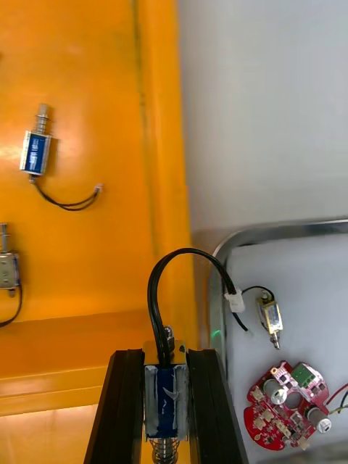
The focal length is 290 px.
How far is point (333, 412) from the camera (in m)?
0.292
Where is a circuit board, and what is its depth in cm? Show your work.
Pixel: (267, 424)
Endpoints: (261, 446), (310, 367)
Span in pixels = √((310 − 261)² + (446 − 367)²) = 93 px
Real span ≈ 9.2 cm
Depth = focal length × real span / span in pixels = 290 × 9.2 / 93 = 28.7 cm
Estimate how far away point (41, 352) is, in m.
0.209
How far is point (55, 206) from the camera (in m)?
0.231
